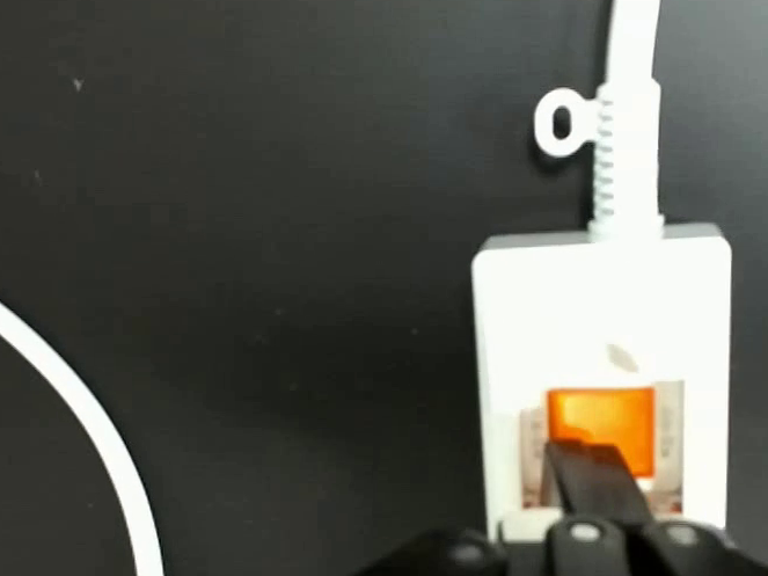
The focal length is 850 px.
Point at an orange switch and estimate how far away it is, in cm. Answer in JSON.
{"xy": [595, 415], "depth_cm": 18.0}
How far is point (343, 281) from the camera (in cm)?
21.6
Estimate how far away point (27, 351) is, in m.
0.238
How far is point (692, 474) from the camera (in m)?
0.180
